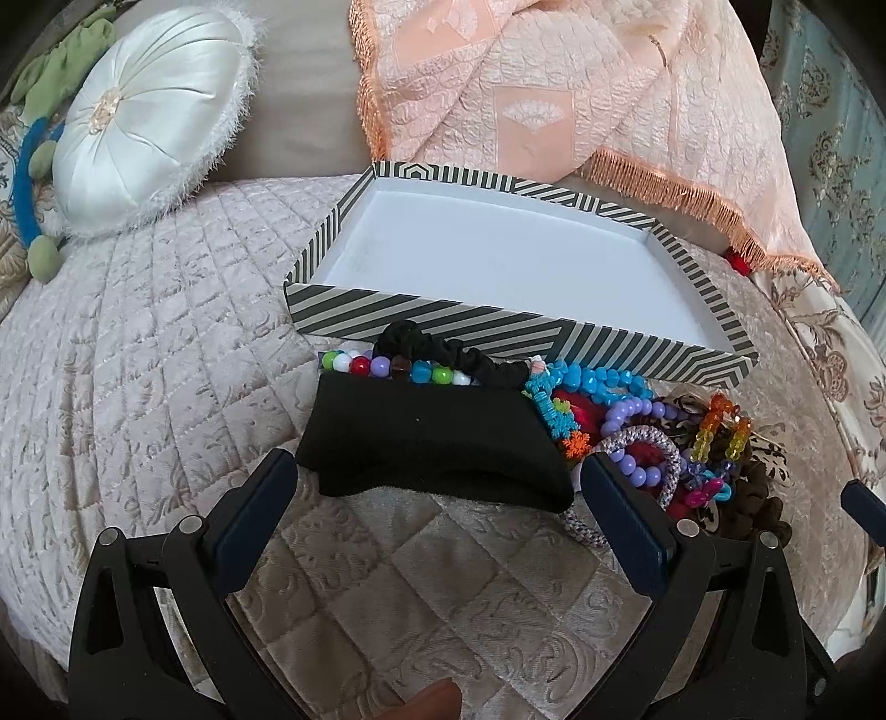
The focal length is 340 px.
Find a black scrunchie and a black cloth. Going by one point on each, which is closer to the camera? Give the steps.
Black scrunchie: at (401, 338), depth ~ 14.6 cm
Black cloth: at (475, 443), depth ~ 11.9 cm
Comparison: 11.9 < 14.6
Closer to the camera: black cloth
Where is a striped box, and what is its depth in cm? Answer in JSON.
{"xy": [330, 310], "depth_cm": 17.1}
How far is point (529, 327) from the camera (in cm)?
16.7
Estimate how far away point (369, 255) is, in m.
0.24
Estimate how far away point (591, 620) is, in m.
0.10
